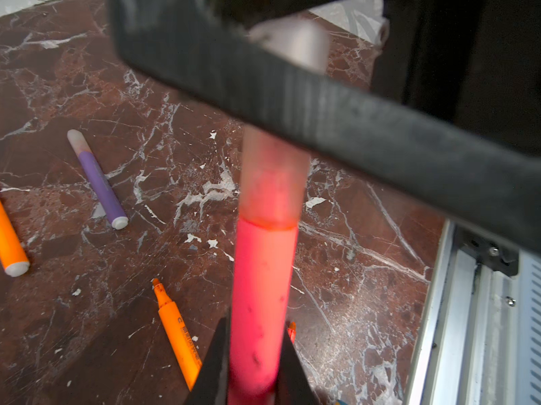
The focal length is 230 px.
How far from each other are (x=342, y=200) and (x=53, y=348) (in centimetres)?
31.6

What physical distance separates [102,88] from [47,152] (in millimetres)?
115

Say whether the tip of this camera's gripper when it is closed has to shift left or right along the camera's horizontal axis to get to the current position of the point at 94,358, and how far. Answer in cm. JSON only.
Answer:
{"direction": "left", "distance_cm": 13.6}

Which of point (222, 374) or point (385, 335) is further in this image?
point (385, 335)

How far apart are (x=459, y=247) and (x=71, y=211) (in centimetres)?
44.8

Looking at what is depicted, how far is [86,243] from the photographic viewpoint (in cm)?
21.2

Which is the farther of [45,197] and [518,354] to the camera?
[518,354]

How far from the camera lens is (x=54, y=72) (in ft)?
0.97

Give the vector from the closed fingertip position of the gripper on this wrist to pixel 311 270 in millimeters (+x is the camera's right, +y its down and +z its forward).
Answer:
(52, 18, 155)

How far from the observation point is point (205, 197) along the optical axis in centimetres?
26.0

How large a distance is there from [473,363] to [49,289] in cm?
40.7

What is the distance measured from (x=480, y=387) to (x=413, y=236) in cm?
14.1

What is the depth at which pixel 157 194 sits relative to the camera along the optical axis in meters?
0.25

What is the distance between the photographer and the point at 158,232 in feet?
0.76

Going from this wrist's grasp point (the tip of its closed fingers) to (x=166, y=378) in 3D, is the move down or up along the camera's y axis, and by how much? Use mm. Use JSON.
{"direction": "down", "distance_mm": 85}

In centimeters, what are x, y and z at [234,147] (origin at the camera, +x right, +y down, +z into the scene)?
(-5.0, -6.8, 30.1)

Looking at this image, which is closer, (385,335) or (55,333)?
(55,333)

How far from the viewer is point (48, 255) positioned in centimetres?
20.0

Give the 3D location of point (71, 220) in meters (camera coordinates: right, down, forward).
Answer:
(-0.205, 0.017, 0.218)

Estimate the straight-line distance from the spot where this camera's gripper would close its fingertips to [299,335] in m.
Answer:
0.14

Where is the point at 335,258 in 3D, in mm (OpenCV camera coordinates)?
(71, 58, 260)

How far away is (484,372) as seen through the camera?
23.9cm

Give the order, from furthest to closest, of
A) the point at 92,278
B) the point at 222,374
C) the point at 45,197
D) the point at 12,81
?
the point at 12,81 > the point at 45,197 > the point at 92,278 > the point at 222,374

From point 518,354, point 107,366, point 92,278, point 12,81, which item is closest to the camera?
point 107,366

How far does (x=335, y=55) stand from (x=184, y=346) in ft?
1.64

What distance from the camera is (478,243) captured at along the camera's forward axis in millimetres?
295

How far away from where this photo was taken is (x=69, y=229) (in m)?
0.21
